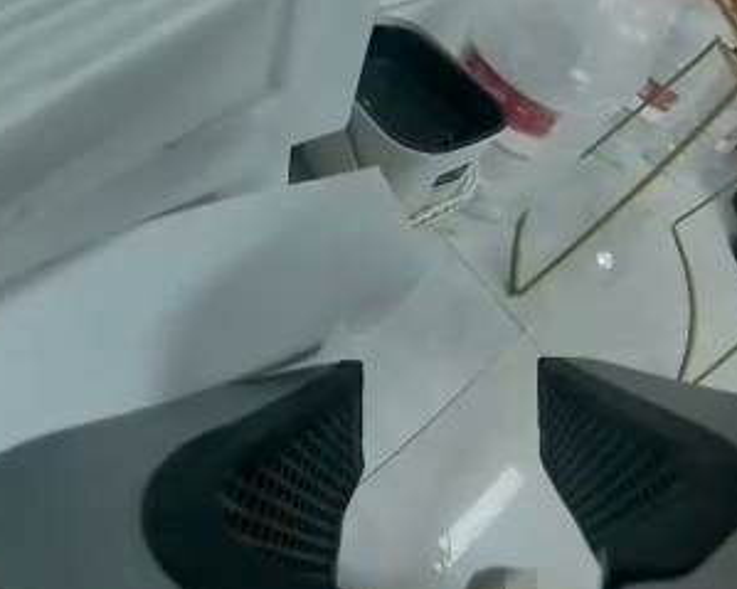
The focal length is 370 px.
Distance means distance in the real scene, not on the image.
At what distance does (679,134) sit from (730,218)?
378 millimetres

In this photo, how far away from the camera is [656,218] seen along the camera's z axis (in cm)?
73.1

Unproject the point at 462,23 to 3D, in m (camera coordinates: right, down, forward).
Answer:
(0.134, -0.414, 0.456)

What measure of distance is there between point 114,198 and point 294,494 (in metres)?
0.072

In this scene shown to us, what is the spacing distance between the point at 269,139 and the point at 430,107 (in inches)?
18.34

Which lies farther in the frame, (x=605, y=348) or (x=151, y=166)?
(x=605, y=348)

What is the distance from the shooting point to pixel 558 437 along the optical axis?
8.7cm

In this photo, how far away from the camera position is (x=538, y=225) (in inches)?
25.31

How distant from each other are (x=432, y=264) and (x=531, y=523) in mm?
386

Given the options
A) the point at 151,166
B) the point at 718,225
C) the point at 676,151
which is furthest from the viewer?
the point at 718,225

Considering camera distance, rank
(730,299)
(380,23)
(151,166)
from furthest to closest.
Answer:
(730,299) → (380,23) → (151,166)

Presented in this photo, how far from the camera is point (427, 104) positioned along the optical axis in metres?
0.485

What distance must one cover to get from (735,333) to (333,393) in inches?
39.47

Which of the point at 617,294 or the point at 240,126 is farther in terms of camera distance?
the point at 617,294

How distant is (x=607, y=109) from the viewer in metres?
0.394

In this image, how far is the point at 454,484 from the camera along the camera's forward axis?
0.457 metres

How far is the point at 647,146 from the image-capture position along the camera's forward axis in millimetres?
787

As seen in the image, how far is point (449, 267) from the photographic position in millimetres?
573

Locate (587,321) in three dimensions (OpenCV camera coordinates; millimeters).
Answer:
(369, 64, 582)

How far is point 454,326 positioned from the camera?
0.539 m

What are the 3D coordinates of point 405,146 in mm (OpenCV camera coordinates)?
(35, -149, 355)

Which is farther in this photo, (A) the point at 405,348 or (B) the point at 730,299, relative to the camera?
(B) the point at 730,299

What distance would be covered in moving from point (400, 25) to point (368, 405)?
0.529 meters
